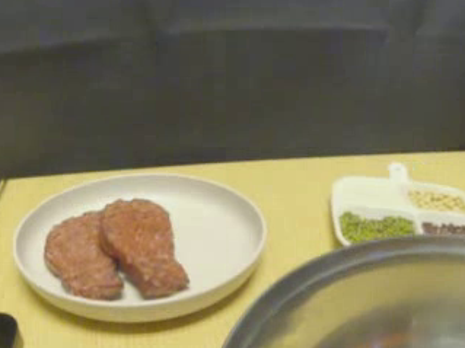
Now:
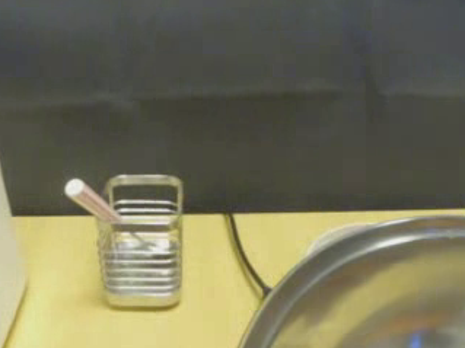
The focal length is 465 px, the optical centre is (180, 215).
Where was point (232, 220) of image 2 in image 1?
[1, 185]
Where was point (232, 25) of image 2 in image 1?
out of view
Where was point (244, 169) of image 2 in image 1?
[23, 133]
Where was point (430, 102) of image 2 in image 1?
[227, 39]
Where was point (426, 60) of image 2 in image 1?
out of view
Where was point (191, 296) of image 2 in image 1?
out of view
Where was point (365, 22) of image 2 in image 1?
out of view
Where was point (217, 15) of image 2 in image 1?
out of view
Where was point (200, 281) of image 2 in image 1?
out of view
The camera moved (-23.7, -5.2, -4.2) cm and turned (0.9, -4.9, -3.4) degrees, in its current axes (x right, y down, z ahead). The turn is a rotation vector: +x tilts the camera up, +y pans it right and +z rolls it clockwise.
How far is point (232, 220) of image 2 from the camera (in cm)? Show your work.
Match in image 1: (1, 185)
Lens distortion: too large to triangulate
Depth by eye ≈ 59.8 cm
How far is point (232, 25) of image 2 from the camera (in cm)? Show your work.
Match in image 1: out of view, so can't triangulate
Depth by eye ≈ 51.5 cm
